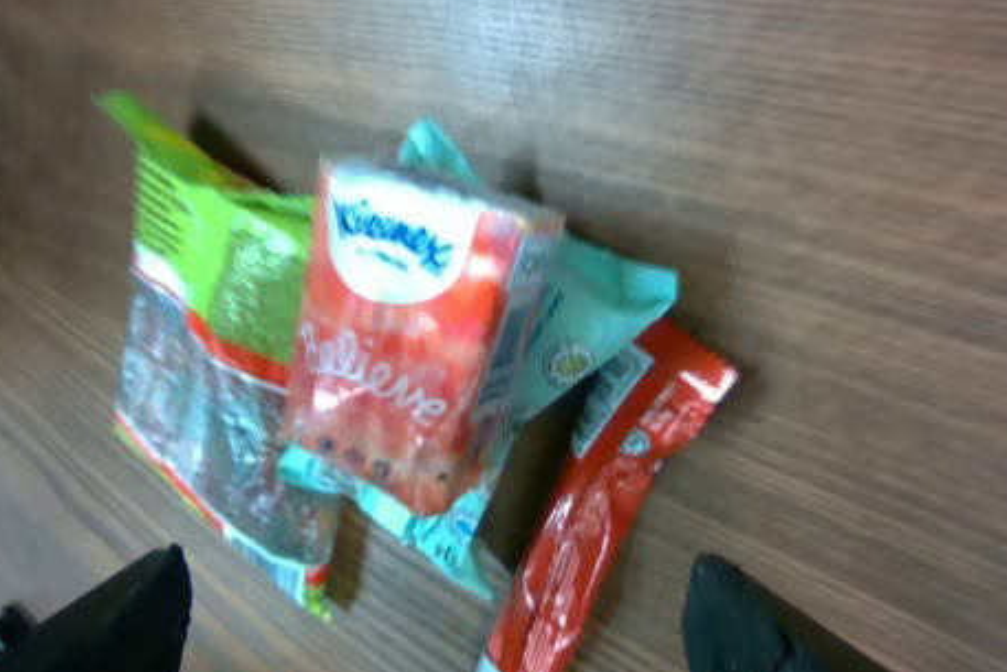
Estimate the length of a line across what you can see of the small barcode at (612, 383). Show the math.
Real span ≈ 2.9 cm
Opposite edges: (574, 437), (639, 348)
Span in pixels = √((639 − 574)² + (437 − 348)²) = 110 px
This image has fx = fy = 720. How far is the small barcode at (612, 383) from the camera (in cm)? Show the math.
Distance = focal length × real span ÷ span in pixels = 720 × 2.9 ÷ 110 = 19.0 cm
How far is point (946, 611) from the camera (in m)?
0.16
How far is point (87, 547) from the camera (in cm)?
39.2
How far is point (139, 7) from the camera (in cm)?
29.5
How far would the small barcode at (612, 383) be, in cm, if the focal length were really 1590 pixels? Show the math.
Distance = focal length × real span ÷ span in pixels = 1590 × 2.9 ÷ 110 = 41.9 cm
